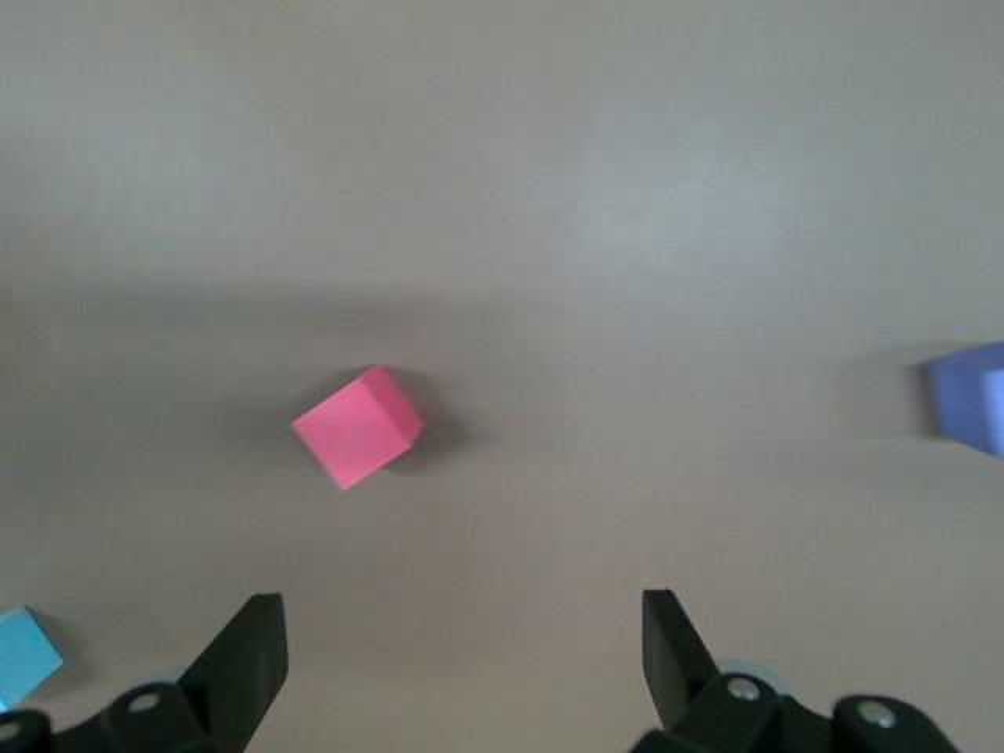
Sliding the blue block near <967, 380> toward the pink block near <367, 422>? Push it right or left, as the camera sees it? Left
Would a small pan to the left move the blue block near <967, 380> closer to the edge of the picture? Yes
